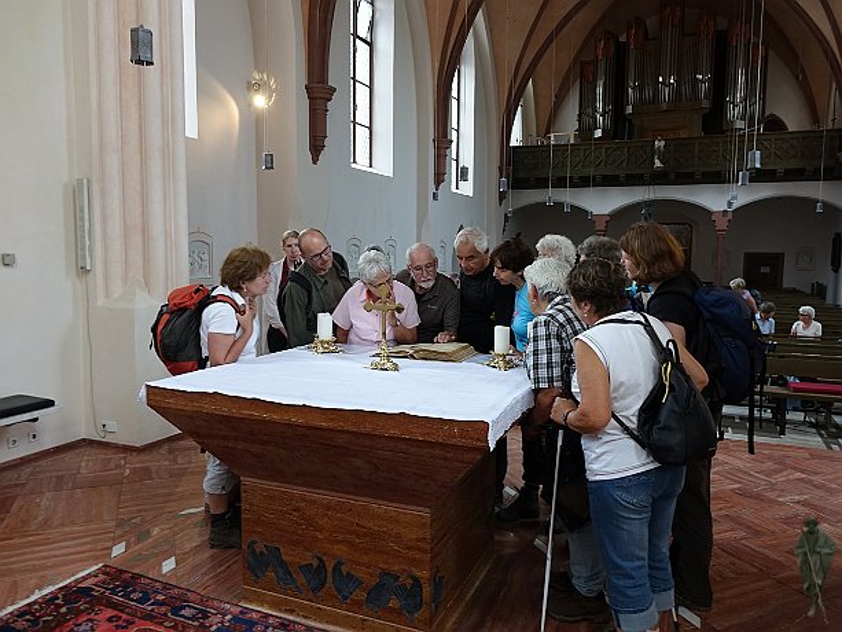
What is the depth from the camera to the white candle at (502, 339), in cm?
344.3
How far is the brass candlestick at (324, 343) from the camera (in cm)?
392.0
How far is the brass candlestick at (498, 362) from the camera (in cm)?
346.5
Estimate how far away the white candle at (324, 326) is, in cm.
388.3
